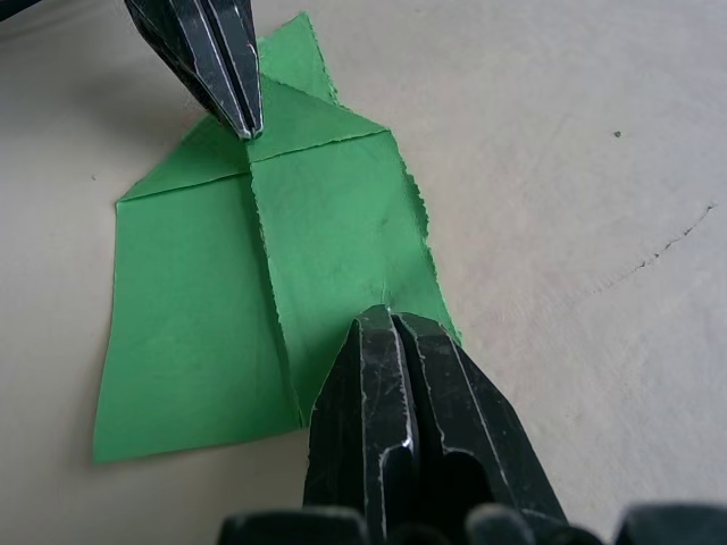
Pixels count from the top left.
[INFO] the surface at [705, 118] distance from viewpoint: 13.1 centimeters
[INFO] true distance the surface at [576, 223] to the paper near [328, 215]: 6.7 centimeters
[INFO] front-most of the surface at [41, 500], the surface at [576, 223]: the surface at [41, 500]
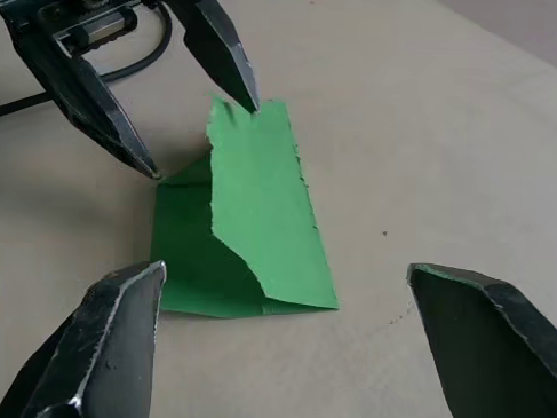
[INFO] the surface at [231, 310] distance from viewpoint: 17.4 centimeters
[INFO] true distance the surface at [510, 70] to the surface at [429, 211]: 14.4 centimeters
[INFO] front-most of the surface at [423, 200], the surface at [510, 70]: the surface at [423, 200]
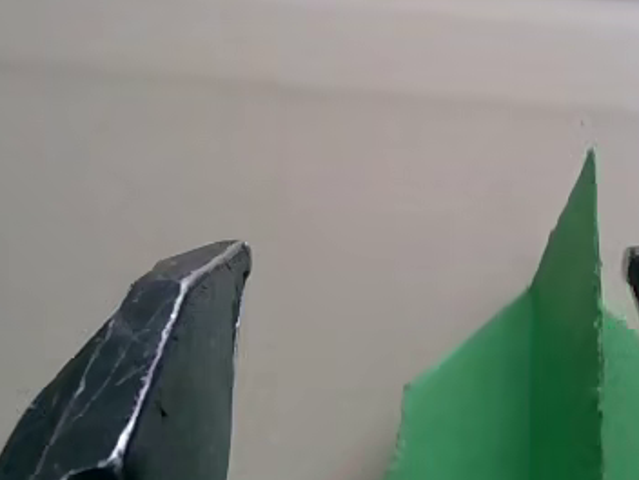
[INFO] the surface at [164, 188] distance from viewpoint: 20.5 centimeters
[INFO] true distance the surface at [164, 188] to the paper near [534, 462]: 12.3 centimeters
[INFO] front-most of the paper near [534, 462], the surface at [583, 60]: the paper near [534, 462]
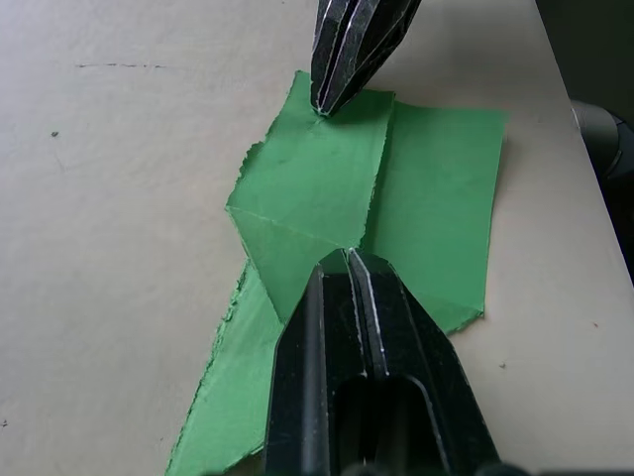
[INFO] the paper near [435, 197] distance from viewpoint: 13.2 centimeters
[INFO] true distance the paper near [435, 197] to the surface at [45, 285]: 12.0 centimeters
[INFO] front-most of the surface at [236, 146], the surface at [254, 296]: the surface at [254, 296]
